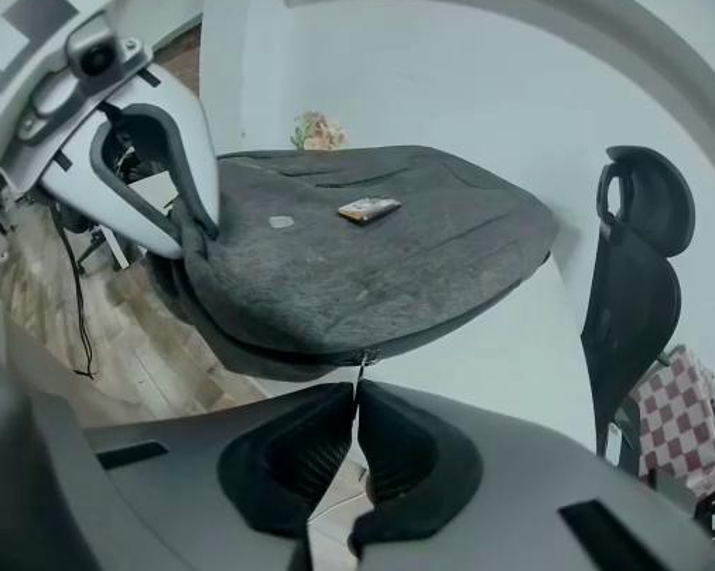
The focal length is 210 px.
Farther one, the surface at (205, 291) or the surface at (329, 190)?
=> surface at (329, 190)
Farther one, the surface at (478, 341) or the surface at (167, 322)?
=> surface at (167, 322)
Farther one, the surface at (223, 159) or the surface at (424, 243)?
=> surface at (223, 159)
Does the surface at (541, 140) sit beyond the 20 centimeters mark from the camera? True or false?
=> True
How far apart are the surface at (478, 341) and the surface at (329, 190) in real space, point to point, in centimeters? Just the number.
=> 23.9
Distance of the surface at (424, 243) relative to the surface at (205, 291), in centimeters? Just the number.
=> 15.6
